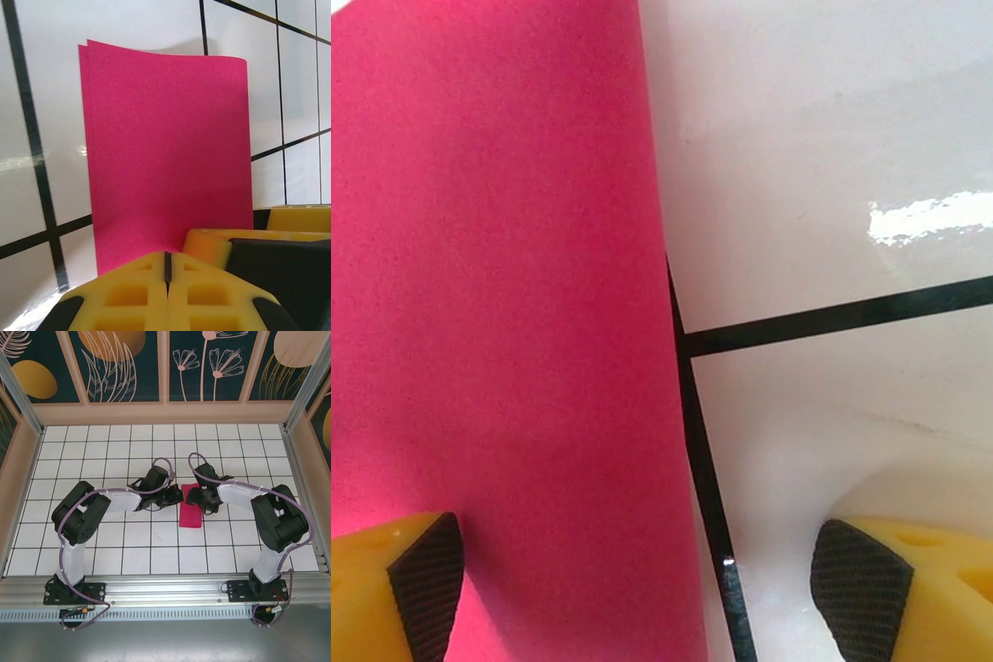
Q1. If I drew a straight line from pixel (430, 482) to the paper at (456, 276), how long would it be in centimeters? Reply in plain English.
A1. Roughly 4.0 cm in a straight line.

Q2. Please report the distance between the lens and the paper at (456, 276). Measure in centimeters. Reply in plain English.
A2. Somewhere near 9.1 cm.

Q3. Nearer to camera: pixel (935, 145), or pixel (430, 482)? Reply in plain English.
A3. The closer one is pixel (935, 145).

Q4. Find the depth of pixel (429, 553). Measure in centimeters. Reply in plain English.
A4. Depth: 7.9 cm.

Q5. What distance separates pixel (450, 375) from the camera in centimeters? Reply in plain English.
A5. Roughly 9.5 cm from the viewpoint.

